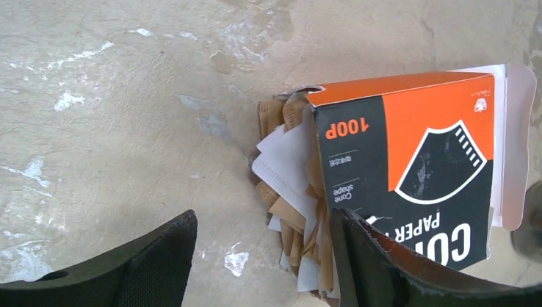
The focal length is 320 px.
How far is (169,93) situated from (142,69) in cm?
1.8

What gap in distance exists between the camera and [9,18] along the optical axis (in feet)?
0.489

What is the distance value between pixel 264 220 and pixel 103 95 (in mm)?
119

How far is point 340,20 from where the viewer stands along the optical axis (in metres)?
0.207

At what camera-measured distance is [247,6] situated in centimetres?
18.5

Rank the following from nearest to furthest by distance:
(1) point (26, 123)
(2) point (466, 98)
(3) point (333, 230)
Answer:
1. (3) point (333, 230)
2. (1) point (26, 123)
3. (2) point (466, 98)

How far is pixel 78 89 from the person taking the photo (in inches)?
6.38

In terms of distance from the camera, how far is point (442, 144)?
0.183 metres

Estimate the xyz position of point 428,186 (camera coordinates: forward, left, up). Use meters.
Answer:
(0.185, -0.095, -0.020)

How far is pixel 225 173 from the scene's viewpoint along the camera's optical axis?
0.196m

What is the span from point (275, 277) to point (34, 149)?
6.33 inches

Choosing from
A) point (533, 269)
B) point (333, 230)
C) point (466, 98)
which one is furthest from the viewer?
point (533, 269)

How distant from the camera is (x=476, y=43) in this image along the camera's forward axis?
0.836ft

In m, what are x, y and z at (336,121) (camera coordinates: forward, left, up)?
(0.155, -0.033, 0.016)

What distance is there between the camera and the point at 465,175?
19.6 centimetres

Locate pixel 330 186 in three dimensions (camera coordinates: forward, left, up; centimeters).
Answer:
(15.8, -3.0, -1.7)

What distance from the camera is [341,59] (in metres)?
0.212

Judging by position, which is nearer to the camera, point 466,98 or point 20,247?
point 20,247

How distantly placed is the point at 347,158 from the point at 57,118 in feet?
0.480

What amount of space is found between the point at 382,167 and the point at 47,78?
175 mm

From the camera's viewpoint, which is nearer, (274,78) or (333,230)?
(333,230)

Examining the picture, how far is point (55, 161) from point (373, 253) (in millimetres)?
159

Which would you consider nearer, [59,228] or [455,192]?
[59,228]
